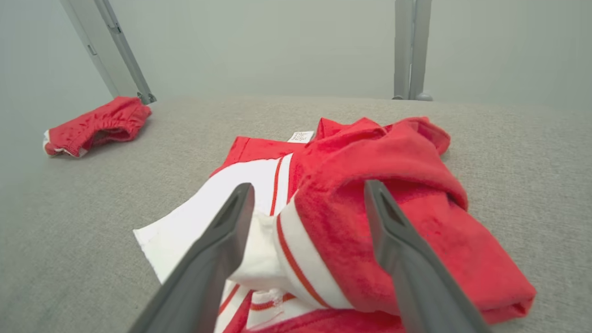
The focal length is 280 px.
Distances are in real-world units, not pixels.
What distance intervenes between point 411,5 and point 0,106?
1.117 metres

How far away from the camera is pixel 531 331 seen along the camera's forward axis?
0.464 ft

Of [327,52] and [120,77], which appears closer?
[327,52]

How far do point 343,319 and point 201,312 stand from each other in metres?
0.100

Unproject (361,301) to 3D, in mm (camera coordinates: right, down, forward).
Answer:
(29, 59, 122)

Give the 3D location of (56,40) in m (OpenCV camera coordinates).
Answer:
(-0.760, -0.400, 0.863)

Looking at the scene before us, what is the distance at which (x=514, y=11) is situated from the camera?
0.524 m

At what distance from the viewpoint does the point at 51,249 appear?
279mm

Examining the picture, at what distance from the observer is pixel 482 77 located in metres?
0.618

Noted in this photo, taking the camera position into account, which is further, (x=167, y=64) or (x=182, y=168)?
(x=167, y=64)

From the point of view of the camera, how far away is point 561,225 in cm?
18.6

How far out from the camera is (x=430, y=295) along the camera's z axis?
0.066 m

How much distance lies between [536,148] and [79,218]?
1.565 ft

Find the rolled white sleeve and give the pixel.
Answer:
(269, 247)

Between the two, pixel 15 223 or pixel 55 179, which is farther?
pixel 55 179

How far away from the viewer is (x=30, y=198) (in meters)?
0.367

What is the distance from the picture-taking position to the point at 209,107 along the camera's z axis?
1.651ft

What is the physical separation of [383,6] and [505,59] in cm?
28.6
